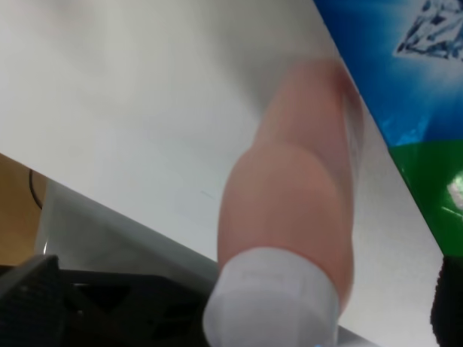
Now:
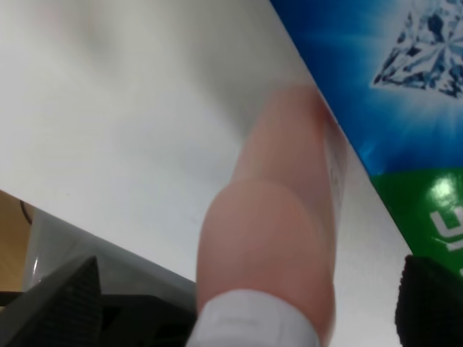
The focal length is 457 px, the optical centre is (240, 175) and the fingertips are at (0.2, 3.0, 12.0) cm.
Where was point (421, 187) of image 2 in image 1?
[441, 159]
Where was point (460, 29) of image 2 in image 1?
out of view
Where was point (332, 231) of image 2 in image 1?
[350, 197]
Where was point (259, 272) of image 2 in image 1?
[281, 231]
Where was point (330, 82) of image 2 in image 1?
[353, 49]
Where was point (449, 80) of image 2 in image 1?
out of view
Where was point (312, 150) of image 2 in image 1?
[332, 119]
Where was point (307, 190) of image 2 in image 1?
[327, 155]
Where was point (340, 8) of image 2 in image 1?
out of view
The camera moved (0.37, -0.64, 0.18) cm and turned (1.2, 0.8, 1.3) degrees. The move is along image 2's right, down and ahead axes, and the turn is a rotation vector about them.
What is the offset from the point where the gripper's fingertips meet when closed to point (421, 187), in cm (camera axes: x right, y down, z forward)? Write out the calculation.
In image 1: (441, 159)
Lens distortion: small
With the camera's turn undone = (441, 159) rotated by (-1.2, -0.8, -1.3) degrees = (433, 164)
Shift in y = 164 - 187 = -23 px
Pixels from centre = 164 - 175 = -11 px
Depth = (focal length * move down - pixels from centre * move ahead) / shift = (457 * (-0.64) - (-11) * 0.18) / (-23) = (-292.48 - (-1.98)) / (-23) = -290.5 / (-23) = 12.6 cm
Right of the camera = (x - centre x) * depth / focal length = (421 - 240) * 12.6 / 457 = 5.0 cm
Down from the camera = (y - centre y) * depth / focal length = (187 - 175) * 12.6 / 457 = 0.3 cm
From the fingertips = (right, down, depth) - fingertips = (5.0, 0.3, 12.6) - (0.2, 3.0, 12.0) = (4.8, -2.7, 0.6) cm
Is that point where the fingertips would close? no
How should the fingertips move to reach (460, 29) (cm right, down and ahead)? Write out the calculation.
In image 1: out of view, so can't triangulate
Depth by eye: about 10.8 cm
Right of the camera = (x - centre x) * depth / focal length = (460 - 240) * 10.8 / 457 = 5.2 cm
Down from the camera = (y - centre y) * depth / focal length = (29 - 175) * 10.8 / 457 = -3.5 cm
From the fingertips = (right, down, depth) - fingertips = (5.2, -3.5, 10.8) - (0.2, 3.0, 12.0) = (5.0, -6.5, -1.2) cm
Is that point where the fingertips would close? no
